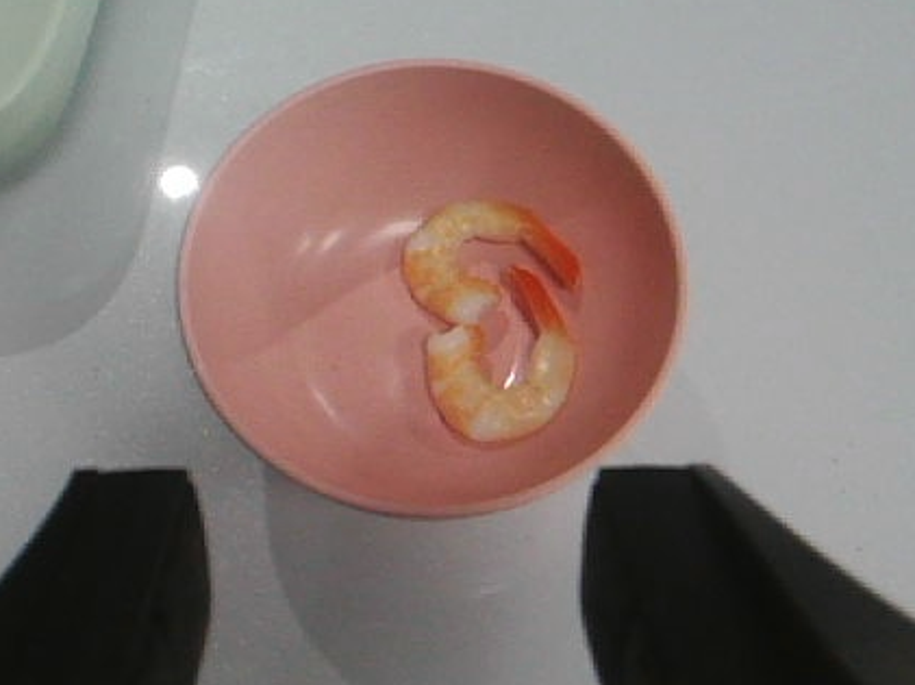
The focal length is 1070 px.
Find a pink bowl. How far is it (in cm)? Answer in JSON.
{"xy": [305, 329], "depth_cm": 33.0}
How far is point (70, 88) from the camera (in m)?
0.342
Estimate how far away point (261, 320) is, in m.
0.315
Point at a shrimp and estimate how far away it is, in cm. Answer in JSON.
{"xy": [485, 409], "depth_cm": 31.3}
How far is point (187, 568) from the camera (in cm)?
10.1
